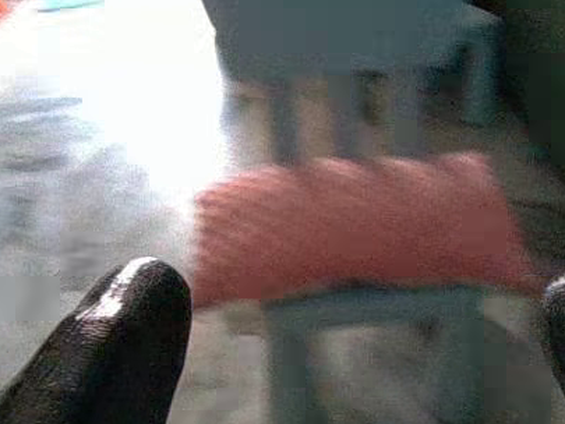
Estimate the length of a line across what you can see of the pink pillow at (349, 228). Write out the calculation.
Physical size ≈ 40.5 cm
Edges: (199, 236), (512, 221)
Size in the image = √((512 − 199)² + (236 − 221)²) = 313 px
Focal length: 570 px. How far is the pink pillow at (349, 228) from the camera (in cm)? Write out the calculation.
Distance from the camera = focal length × physical size / size in the image = 570 × 40.5 / 313 = 73.8 cm
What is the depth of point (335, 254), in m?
0.675
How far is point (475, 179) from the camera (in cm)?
77.2
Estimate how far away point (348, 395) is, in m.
0.958
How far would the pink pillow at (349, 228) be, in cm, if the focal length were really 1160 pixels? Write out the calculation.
Distance from the camera = focal length × physical size / size in the image = 1160 × 40.5 / 313 = 150.1 cm
